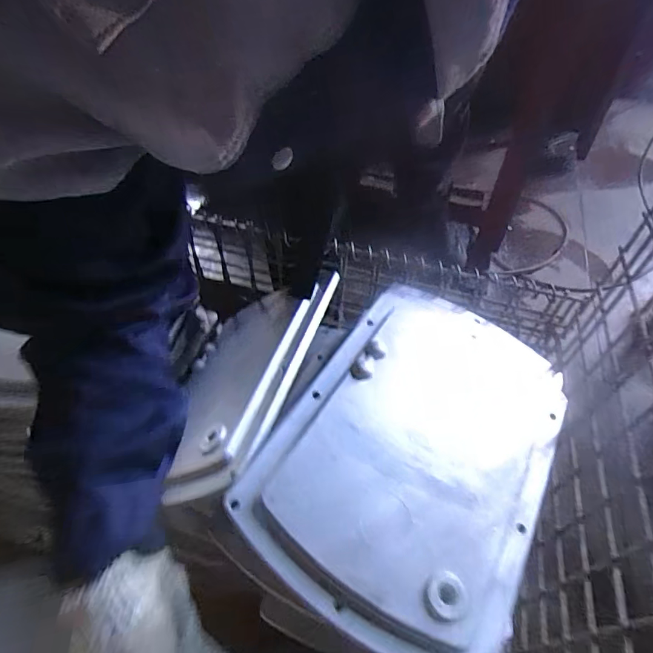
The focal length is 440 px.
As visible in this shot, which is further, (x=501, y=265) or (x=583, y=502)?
(x=501, y=265)

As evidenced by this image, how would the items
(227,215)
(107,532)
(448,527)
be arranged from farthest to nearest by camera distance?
(227,215), (448,527), (107,532)

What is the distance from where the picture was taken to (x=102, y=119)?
0.170 metres

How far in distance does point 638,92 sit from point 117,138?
2.158m

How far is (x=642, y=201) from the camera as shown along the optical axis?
62.58 inches

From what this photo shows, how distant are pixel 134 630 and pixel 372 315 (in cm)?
40.3

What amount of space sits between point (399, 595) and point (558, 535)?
226 mm

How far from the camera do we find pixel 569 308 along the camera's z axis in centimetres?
61.9

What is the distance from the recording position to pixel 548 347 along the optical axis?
65.7cm

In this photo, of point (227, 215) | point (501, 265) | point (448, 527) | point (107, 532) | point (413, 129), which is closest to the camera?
point (107, 532)

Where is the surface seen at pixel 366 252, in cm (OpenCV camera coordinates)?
(6.0, -11.0, 64.9)

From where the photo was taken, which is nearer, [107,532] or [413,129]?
[107,532]

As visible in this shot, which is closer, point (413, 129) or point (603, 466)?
point (603, 466)

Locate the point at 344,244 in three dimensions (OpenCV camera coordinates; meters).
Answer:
(0.027, -0.122, 0.647)

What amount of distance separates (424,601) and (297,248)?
0.468m

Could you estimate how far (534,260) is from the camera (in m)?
1.482

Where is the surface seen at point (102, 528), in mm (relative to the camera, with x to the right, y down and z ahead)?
(-138, 124, 282)

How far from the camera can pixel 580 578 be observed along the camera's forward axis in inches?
17.23

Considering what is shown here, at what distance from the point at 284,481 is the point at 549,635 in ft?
1.102

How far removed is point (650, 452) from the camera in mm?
370

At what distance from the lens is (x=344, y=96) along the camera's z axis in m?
0.582

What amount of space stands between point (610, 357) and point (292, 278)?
1.487 ft

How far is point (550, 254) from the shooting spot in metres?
1.504
